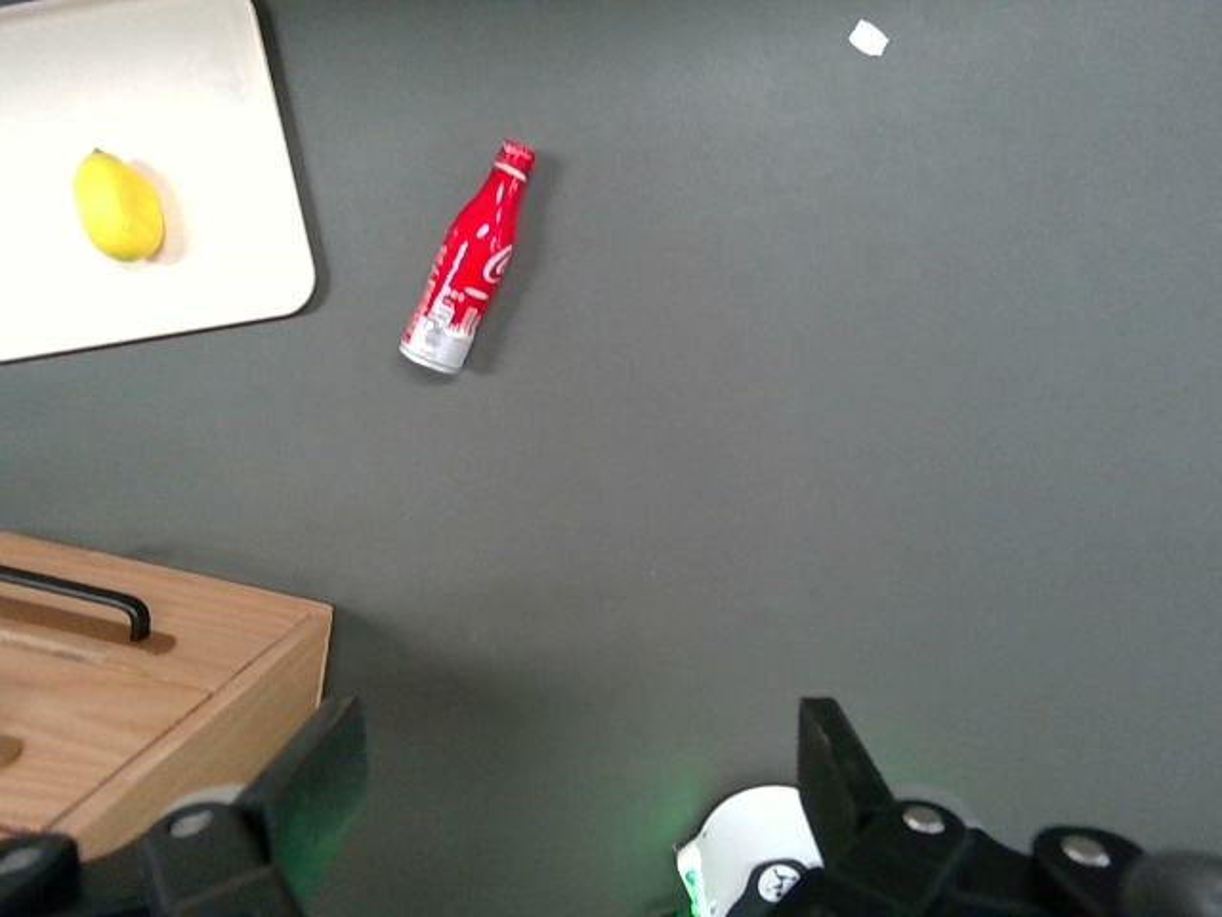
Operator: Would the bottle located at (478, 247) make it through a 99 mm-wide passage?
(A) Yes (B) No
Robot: A
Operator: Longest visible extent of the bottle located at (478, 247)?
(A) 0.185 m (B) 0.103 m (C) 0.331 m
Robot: A
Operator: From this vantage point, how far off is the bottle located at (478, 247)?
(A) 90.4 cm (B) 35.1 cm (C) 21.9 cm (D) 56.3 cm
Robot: D
